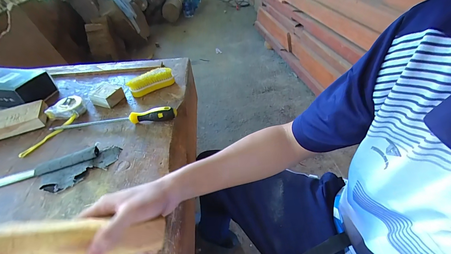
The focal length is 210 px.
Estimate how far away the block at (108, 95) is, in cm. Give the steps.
Edge pixels: (88, 95), (124, 95)
Actual size across the view ≈ 9.7 cm
Size in pixels = 124 - 88 = 36 px
Distance from the camera = focal length * actual size / size in pixels = 210 * 9.7 / 36 = 56.6 cm
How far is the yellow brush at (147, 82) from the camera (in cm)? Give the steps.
Edge pixels: (129, 90), (172, 73)
Actual size across the view ≈ 12.9 cm
Size in pixels = sqrt((172 - 129)^2 + (90 - 73)^2) = 46 px
Distance from the camera = focal length * actual size / size in pixels = 210 * 12.9 / 46 = 58.9 cm
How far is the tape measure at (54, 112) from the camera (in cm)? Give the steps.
Edge pixels: (18, 155), (85, 105)
Actual size across the view ≈ 19.2 cm
Size in pixels = sqrt((85 - 18)^2 + (155 - 105)^2) = 84 px
Distance from the camera = focal length * actual size / size in pixels = 210 * 19.2 / 84 = 48.0 cm
